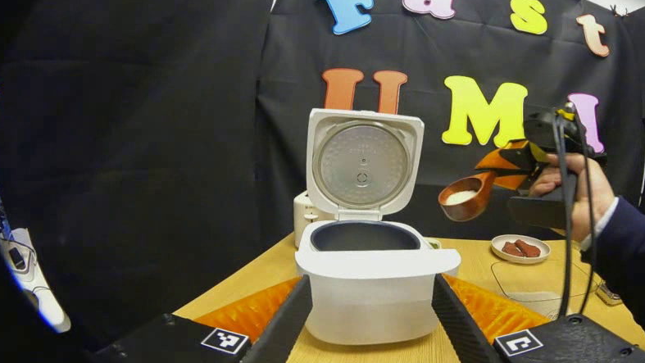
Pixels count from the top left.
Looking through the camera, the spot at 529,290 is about 406 millimetres away.
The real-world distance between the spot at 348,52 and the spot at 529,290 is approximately 1054 millimetres.
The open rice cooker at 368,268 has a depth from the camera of 267 millimetres.
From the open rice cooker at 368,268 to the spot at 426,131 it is 739 millimetres.
